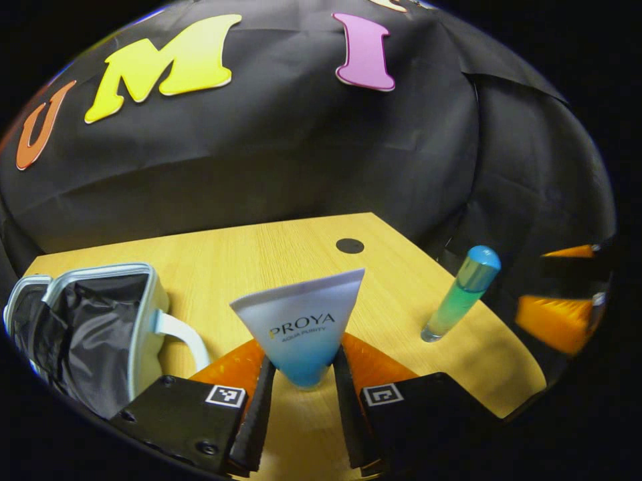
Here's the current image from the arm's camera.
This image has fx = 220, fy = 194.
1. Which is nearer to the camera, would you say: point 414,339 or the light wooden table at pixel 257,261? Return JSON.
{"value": "point 414,339"}
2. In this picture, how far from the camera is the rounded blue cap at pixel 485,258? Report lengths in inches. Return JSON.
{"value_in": 5.5}
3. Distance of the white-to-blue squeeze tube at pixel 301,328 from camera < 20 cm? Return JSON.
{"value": true}
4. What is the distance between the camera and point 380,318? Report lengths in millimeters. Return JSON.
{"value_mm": 246}
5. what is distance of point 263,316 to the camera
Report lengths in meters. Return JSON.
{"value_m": 0.083}
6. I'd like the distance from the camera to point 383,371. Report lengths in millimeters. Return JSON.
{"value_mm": 85}
